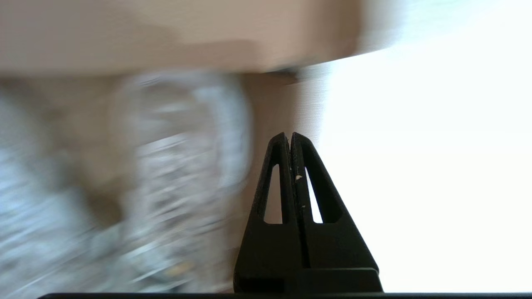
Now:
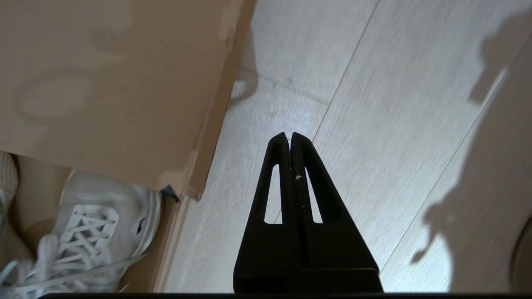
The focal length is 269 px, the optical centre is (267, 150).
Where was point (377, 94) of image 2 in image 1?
out of view
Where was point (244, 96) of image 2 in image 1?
out of view
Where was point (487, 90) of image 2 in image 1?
out of view
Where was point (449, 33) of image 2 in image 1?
out of view
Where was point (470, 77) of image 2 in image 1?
out of view
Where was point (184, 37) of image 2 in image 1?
out of view
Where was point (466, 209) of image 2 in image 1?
out of view
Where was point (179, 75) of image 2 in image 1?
out of view
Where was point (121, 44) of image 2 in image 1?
out of view
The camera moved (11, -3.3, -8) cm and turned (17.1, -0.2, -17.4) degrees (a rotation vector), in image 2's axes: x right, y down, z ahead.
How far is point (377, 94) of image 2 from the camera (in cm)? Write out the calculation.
In image 1: out of view, so can't triangulate
Estimated depth ≈ 32.5 cm
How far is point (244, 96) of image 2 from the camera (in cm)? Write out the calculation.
In image 1: out of view, so can't triangulate
Estimated depth ≈ 32.0 cm
